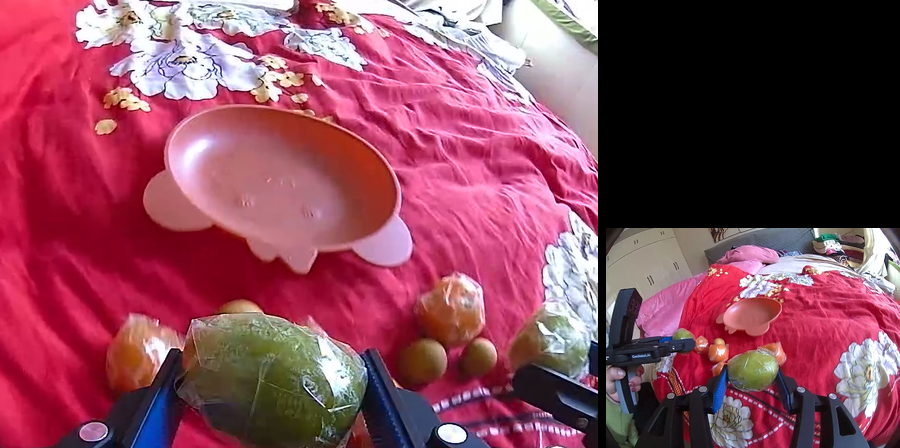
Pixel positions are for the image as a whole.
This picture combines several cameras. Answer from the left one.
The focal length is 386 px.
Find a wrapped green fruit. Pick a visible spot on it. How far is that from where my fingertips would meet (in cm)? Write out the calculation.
Where the fingertips would meet: pixel (269, 367), depth ≈ 13.1 cm
Wrapped green fruit: pixel (271, 381), depth ≈ 9.0 cm
Ahead = object depth − fingertip depth = 9.0 − 13.1 = -4.1 cm
Right of the fingertips ≈ 0.0 cm
Down from the fingertips ≈ -0.7 cm
Straight-line distance = √(ahead² + right² + down²) = √((-4.1)² + 0.0² + (-0.7)²) = 4.2 cm
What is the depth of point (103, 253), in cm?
20.3
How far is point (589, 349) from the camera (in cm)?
13.7
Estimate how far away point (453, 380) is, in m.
0.20
